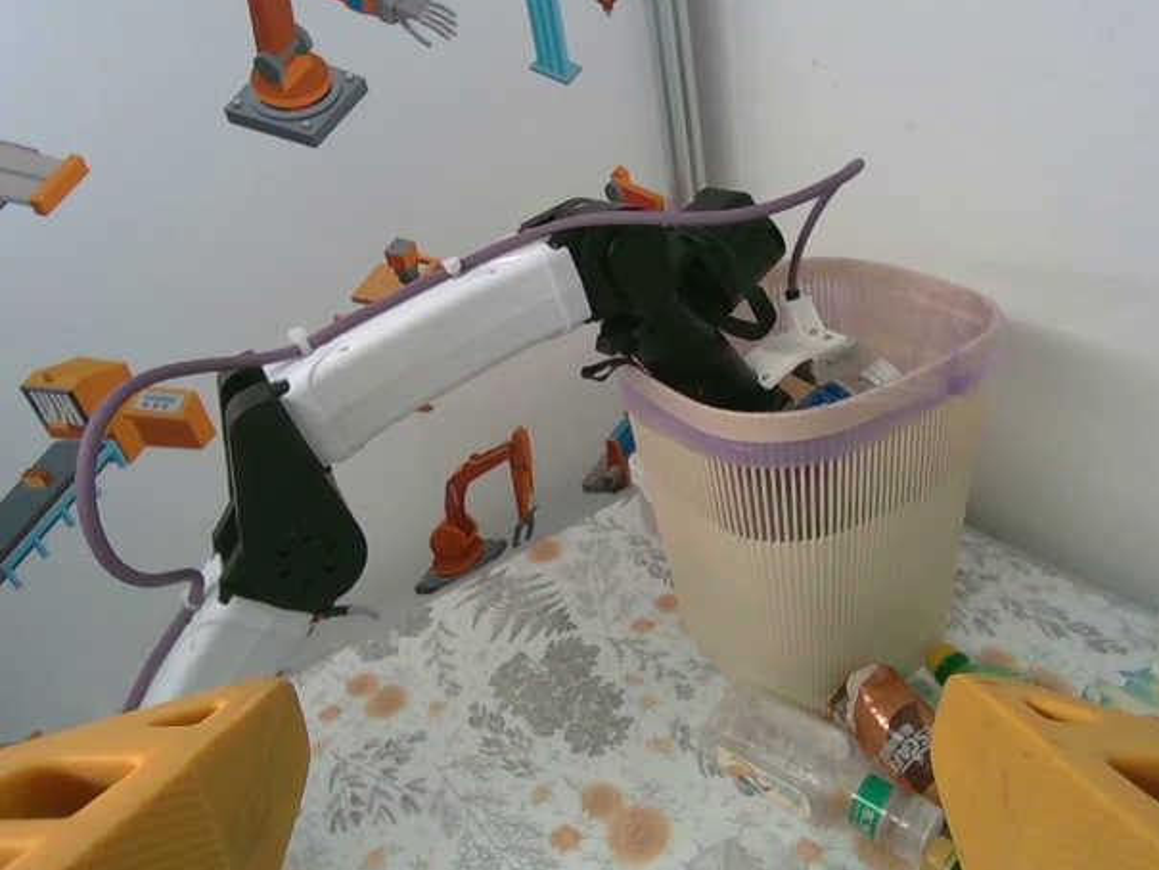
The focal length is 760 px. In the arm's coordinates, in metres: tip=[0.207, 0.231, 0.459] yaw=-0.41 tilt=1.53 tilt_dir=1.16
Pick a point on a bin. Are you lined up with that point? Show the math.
Bin: pixel (811, 526)
Where the gripper would land, going straight down: below the image
Gap right in the image: about 0.096 m
Gap up in the image: about 0.345 m
Image right, in the arm's axes = (cos(yaw), sin(yaw)) = (cos(-0.41), sin(-0.41)) = (0.917, -0.399)
Image up, in the arm's axes = (-sin(yaw), cos(yaw)) = (0.399, 0.917)
Move = gap right * image right + gap up * image up = 0.096 * (0.917, -0.399) + 0.345 * (0.399, 0.917) = (0.226, 0.278) m
New position = tip + move = (0.207, 0.231) + (0.226, 0.278) = (0.433, 0.509) m
Distance to move = sqrt(0.226^2 + 0.278^2) = 0.358 m
Lined up (within 0.02 m)? 0.358 >= 0.02, so no
